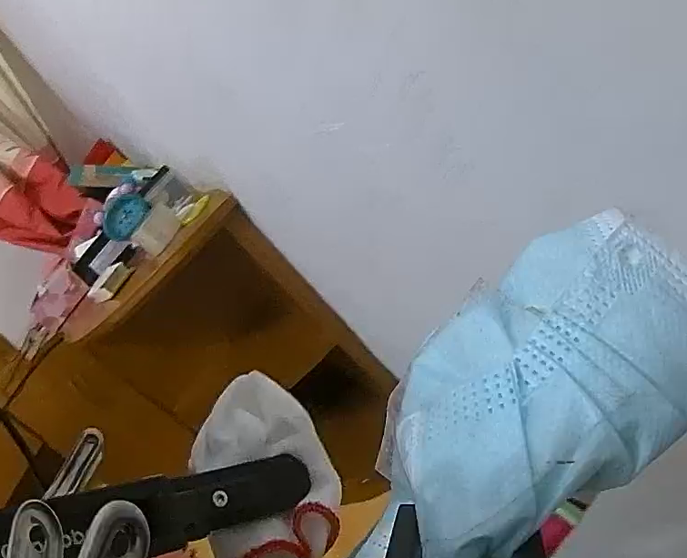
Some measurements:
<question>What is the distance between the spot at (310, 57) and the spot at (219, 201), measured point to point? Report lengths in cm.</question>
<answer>60.4</answer>
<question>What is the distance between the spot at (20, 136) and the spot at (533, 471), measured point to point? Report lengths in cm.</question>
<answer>194.6</answer>
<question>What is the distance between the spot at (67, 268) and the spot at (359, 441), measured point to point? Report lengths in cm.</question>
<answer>84.8</answer>
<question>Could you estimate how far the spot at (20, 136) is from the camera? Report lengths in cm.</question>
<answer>159.5</answer>
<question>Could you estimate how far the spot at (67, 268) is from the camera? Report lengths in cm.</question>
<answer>122.6</answer>
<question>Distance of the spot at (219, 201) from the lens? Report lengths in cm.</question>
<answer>97.2</answer>
